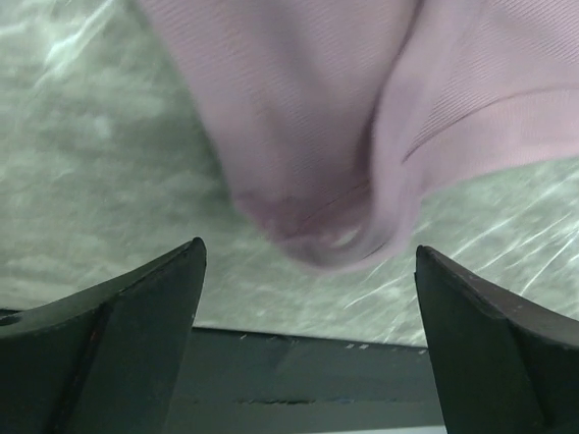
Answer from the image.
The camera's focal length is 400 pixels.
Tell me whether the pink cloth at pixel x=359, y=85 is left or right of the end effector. right
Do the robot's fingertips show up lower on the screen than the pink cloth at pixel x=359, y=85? yes
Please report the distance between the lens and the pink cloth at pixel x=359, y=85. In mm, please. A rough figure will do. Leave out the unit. 147
